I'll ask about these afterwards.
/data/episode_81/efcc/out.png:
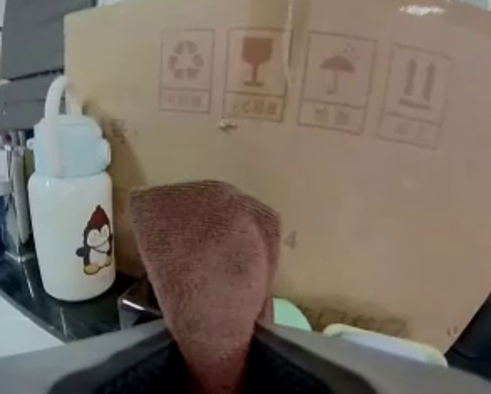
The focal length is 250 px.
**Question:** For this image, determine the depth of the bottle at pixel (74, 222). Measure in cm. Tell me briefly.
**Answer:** Somewhere near 20.2 centimetres.

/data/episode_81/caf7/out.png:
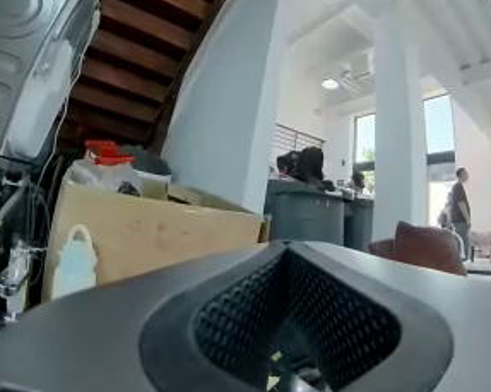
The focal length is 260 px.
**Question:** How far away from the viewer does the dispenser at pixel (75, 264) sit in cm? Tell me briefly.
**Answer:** It's about 49.5 centimetres away.

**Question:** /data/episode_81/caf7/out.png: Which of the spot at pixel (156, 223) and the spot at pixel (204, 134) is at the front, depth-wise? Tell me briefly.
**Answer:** The closer one is the spot at pixel (156, 223).

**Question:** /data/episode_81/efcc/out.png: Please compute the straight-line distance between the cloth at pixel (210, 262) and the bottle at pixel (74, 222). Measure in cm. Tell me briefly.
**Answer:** ~18.1 centimetres

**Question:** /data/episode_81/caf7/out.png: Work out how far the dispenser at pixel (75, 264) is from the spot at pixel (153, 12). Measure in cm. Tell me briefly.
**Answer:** roughly 186.0 centimetres

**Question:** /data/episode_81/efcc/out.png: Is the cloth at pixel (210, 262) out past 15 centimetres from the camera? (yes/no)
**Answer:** No.

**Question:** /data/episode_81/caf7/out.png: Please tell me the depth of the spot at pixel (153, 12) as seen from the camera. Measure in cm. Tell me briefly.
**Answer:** The spot at pixel (153, 12) sits about 157.4 centimetres away.

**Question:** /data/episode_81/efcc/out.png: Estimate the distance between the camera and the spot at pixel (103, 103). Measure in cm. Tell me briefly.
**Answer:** About 22.9 centimetres from the camera.

